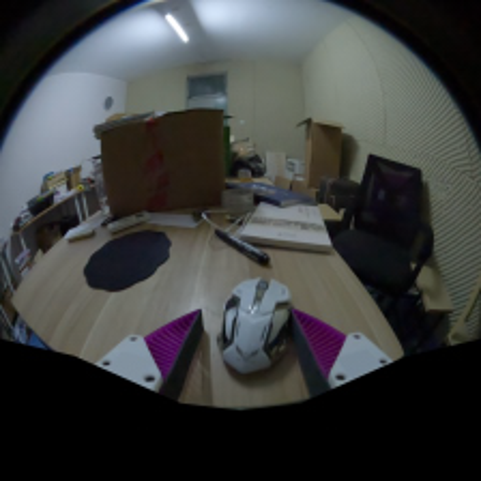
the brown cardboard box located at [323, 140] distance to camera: 167.2 cm
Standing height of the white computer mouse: 4.4 cm
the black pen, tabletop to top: 1.6 cm
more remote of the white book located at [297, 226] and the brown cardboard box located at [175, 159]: The brown cardboard box
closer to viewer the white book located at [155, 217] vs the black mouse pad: The black mouse pad
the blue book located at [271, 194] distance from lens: 58.3 cm
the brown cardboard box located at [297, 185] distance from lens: 226.8 cm
